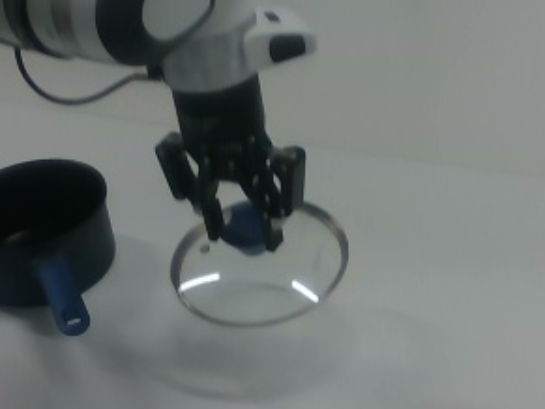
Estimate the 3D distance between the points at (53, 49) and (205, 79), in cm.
12.4
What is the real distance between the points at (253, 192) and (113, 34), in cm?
23.4
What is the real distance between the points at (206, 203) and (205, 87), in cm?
15.0
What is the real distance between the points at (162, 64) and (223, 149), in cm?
10.0
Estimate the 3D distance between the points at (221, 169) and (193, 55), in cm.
13.1
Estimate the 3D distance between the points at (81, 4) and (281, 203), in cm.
27.2
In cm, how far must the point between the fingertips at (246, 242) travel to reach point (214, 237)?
3.0
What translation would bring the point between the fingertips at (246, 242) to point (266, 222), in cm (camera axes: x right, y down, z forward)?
1.8, -2.0, -4.2
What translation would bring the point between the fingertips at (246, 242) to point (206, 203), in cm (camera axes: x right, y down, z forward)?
-3.5, -3.6, -1.6
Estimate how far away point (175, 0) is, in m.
0.817
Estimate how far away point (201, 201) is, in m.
1.024
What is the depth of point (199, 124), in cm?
94.0
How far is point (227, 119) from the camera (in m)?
0.935
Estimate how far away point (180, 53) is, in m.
0.898
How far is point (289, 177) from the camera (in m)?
0.958
